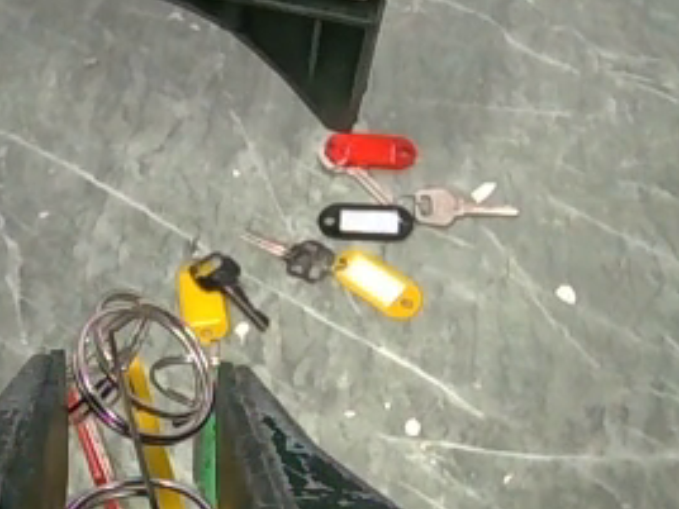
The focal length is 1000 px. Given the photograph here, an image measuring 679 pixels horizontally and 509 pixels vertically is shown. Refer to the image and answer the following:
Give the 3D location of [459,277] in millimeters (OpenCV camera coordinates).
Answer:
(58, 12, 518)

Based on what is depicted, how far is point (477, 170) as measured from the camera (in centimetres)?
55.7

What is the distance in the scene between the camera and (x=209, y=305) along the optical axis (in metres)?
0.498

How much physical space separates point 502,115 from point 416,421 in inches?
7.72

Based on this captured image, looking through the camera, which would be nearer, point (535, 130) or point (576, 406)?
point (576, 406)

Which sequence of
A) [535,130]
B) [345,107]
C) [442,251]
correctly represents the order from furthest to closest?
[535,130] > [442,251] > [345,107]

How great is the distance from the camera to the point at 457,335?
1.641 feet

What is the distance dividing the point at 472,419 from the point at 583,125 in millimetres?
192

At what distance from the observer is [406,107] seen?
58.0 cm

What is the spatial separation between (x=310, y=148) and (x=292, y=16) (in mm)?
134

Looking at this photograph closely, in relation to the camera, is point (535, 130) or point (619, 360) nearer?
point (619, 360)

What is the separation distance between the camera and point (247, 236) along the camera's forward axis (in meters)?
0.526

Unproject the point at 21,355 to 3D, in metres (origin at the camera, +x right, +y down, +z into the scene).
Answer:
(-0.159, 0.051, 0.481)

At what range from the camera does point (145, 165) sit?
0.550 m

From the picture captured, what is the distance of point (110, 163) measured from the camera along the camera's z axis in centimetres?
55.0

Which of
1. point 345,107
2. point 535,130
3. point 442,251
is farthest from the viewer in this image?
point 535,130

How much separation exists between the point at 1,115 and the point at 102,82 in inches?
2.52

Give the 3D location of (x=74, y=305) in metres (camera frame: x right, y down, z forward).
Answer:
(-0.136, 0.026, 0.498)

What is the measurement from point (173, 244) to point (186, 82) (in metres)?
0.117

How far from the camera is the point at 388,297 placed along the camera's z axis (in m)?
0.506

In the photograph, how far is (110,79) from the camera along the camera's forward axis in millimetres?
586

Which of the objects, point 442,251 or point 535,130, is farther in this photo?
point 535,130

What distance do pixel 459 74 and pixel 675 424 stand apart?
23.0cm
